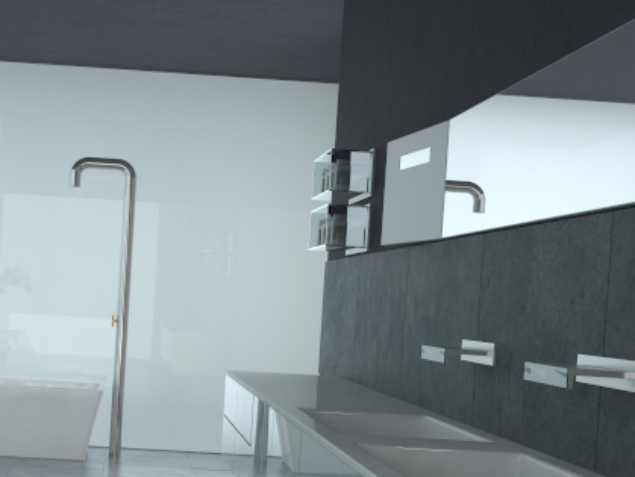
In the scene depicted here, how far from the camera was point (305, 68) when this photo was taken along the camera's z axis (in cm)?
1301

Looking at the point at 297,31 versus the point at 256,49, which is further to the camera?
the point at 256,49

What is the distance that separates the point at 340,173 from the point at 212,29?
3649mm

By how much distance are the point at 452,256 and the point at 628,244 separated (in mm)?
2054

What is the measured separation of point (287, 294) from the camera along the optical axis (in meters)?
13.5

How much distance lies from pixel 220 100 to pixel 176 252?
61.7 inches

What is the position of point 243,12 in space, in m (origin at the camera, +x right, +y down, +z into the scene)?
(-0.59, -1.75, 10.65)

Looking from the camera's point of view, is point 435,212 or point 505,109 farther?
point 435,212

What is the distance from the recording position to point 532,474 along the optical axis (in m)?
4.33

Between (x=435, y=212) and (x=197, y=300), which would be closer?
(x=435, y=212)

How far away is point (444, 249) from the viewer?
6.13 m

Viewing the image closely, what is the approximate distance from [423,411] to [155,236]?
24.8 feet

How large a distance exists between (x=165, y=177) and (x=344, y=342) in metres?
5.23

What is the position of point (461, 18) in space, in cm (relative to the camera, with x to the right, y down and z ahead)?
(64, -98, 624)

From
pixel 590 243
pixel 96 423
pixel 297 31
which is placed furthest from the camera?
pixel 96 423

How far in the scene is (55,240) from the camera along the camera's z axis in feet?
43.3

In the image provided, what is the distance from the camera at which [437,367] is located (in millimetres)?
6090

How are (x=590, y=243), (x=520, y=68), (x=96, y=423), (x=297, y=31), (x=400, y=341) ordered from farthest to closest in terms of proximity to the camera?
(x=96, y=423) → (x=297, y=31) → (x=400, y=341) → (x=520, y=68) → (x=590, y=243)

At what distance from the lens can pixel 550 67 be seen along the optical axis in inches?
187

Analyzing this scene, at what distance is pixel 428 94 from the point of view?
6.81 metres

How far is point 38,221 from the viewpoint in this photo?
13.2m

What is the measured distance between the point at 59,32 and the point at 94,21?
64 centimetres

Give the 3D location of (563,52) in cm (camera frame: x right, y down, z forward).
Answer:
(82, -63, 475)
